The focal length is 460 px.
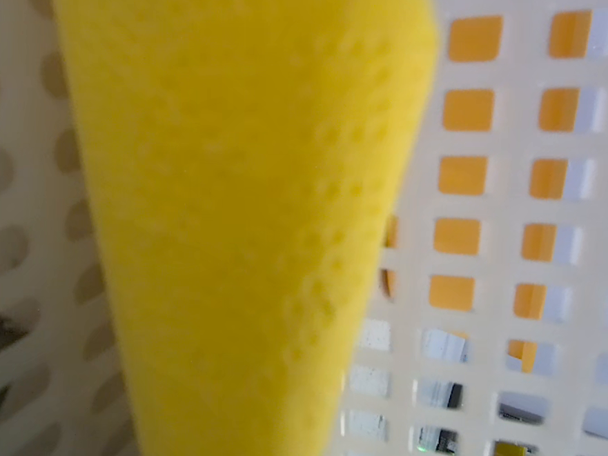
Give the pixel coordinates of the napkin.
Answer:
(228, 158)

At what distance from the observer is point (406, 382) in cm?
9.8

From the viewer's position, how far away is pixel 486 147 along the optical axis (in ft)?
0.251

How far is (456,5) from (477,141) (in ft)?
0.063

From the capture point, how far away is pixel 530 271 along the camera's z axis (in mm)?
81

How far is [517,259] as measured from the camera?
81 millimetres

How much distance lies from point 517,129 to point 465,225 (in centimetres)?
1.7

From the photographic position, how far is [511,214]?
0.260 ft

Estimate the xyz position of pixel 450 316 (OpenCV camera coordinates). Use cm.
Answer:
(2.5, 1.5, 8.9)

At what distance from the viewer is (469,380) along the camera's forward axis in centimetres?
9.3

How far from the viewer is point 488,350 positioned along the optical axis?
0.289 ft

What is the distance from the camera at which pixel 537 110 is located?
0.242ft

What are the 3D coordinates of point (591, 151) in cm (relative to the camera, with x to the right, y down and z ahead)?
(4.0, -1.0, 7.4)

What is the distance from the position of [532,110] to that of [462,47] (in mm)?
13
